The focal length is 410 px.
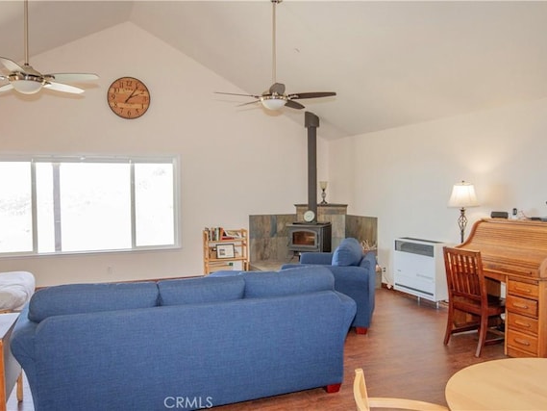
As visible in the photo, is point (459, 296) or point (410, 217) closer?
point (459, 296)

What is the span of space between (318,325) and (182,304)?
3.30 feet

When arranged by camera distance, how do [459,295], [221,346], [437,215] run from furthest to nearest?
[437,215] > [459,295] > [221,346]

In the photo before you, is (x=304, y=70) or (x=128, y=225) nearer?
(x=304, y=70)

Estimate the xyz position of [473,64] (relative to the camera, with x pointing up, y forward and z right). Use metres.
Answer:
(1.46, 4.33, 2.08)

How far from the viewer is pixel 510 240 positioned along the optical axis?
4.13 metres

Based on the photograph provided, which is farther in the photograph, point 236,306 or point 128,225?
point 128,225

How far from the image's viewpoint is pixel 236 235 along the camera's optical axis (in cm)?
762

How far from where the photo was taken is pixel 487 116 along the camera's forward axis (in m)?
4.98

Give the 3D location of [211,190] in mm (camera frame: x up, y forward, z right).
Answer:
(279, 7495, -1135)

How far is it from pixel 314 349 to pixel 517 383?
5.25 feet

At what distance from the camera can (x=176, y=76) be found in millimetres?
7228

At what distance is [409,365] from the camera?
145 inches

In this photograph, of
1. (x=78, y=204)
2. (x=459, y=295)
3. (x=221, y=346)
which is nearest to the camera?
(x=221, y=346)

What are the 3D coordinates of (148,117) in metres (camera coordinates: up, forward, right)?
(1.50, 7.07, -2.14)

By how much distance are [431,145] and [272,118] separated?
318 cm

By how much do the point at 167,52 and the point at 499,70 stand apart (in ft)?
17.1

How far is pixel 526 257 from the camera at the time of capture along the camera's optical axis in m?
3.82

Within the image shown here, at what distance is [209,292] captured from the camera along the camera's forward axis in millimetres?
2873

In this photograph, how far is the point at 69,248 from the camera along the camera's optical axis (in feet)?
22.1

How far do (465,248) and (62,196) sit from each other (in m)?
5.98

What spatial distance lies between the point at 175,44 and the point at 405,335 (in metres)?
5.78

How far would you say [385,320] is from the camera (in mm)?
4996
